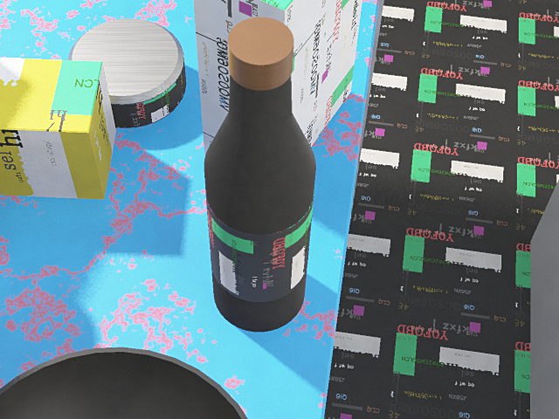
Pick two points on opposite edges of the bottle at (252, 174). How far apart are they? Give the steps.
Actual size ≈ 5.8 cm
Opposite edges: (204, 174), (314, 174)
Size in the image = 314 − 204 = 110 px
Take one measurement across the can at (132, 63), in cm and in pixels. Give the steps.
Actual size ≈ 8.6 cm
Opposite edges: (103, 22), (168, 113)
Size in the image = √((168 − 103)² + (113 − 22)²) = 112 px
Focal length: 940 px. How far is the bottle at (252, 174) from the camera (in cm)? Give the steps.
Distance from the camera = focal length × actual size ÷ size in the image = 940 × 5.8 ÷ 110 = 49.6 cm
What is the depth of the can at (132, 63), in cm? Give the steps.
Distance from the camera = focal length × actual size ÷ size in the image = 940 × 8.6 ÷ 112 = 72.2 cm
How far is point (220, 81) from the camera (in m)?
0.598
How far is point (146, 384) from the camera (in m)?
0.548
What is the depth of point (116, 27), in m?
0.698
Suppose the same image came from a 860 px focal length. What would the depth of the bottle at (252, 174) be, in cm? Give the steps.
Distance from the camera = focal length × actual size ÷ size in the image = 860 × 5.8 ÷ 110 = 45.3 cm
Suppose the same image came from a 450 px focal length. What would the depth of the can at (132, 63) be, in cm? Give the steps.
Distance from the camera = focal length × actual size ÷ size in the image = 450 × 8.6 ÷ 112 = 34.6 cm
